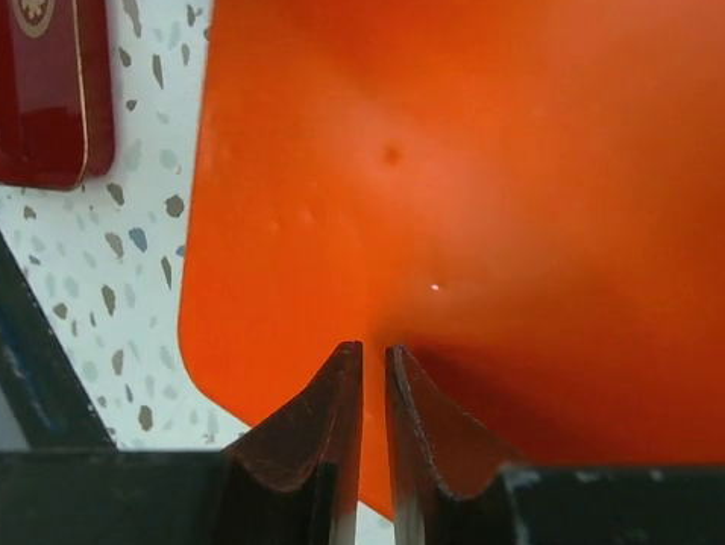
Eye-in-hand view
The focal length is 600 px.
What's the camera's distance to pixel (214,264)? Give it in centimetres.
about 19.1 centimeters
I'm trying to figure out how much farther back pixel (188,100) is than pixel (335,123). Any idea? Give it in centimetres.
about 14.4 centimeters
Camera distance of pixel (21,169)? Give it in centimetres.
about 41.2 centimeters
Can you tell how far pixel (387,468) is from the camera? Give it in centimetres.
about 16.0 centimeters
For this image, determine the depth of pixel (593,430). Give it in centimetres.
about 12.2 centimeters
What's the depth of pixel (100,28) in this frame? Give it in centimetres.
about 32.8 centimeters
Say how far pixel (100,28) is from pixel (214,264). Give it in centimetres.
about 21.2 centimeters
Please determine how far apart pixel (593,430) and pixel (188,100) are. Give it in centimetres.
about 25.2 centimeters
